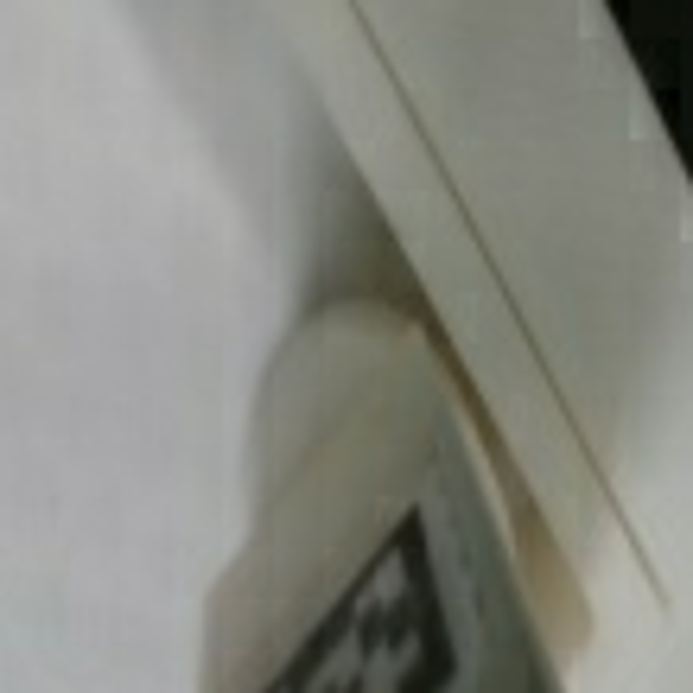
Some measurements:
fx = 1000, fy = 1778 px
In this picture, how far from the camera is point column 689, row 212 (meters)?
Estimated at 0.115 m.
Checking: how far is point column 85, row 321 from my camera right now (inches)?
About 5.4 in.
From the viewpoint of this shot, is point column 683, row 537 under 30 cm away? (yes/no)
yes
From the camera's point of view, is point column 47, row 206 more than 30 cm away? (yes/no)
no
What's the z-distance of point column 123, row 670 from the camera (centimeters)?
Close to 14.4 cm.
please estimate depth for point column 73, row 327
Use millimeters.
Its depth is about 137 mm.
